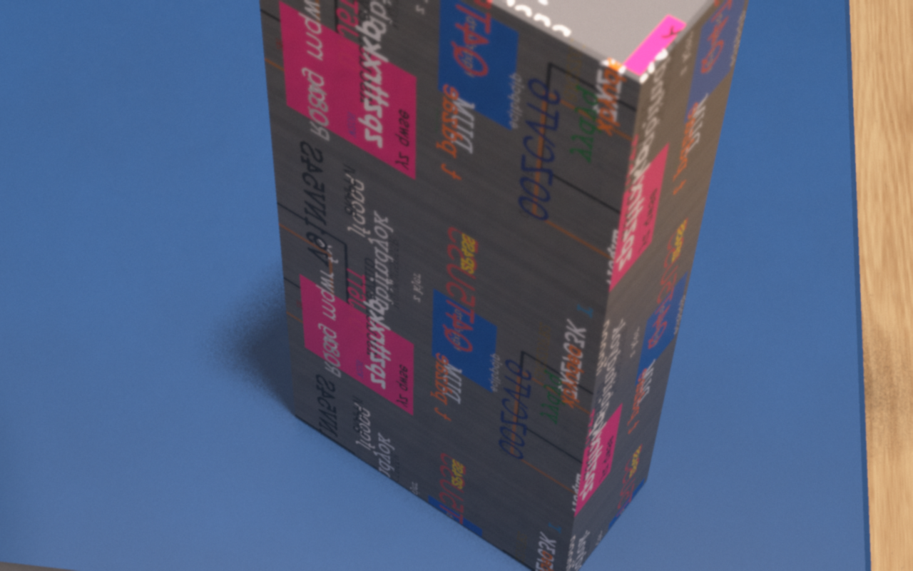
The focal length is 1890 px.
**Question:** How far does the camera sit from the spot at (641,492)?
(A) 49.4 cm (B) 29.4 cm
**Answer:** A

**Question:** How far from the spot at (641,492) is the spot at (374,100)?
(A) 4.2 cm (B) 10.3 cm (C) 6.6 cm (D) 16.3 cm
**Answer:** D

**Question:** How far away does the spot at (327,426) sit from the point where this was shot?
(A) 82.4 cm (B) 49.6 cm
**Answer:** B

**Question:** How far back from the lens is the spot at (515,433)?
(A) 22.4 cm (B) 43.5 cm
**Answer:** B

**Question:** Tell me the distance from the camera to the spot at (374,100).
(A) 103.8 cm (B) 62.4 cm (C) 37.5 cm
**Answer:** C

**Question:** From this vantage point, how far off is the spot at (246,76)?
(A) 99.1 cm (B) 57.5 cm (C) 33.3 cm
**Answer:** B

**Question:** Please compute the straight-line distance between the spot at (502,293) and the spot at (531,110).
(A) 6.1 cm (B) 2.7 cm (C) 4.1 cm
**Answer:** A

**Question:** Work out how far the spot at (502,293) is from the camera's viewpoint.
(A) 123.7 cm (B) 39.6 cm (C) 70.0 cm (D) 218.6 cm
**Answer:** B

